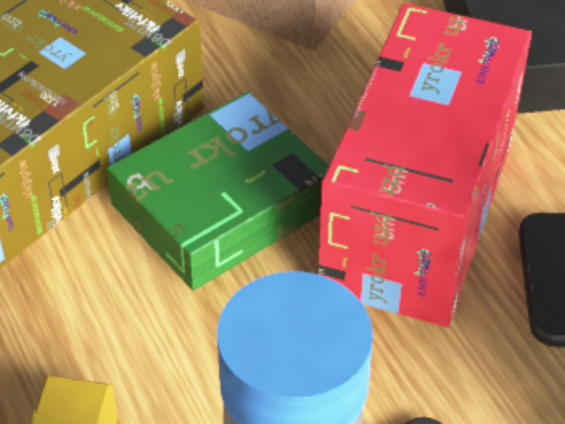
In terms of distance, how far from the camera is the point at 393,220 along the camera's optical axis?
601 mm

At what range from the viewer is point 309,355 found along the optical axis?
265 millimetres

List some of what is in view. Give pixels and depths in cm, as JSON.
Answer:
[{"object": "box", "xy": [219, 189], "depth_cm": 66.2}]

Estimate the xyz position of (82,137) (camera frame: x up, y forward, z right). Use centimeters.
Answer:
(3.5, 66.3, -9.5)

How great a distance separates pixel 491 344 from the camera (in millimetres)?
638

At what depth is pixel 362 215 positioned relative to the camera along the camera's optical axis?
0.605m

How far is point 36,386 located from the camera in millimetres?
621

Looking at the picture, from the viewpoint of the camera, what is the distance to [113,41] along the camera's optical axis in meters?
0.679

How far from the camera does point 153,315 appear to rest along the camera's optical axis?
0.647m

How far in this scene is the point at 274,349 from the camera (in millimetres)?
266

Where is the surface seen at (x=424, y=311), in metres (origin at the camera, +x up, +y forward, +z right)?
(-0.046, 0.640, 0.065)
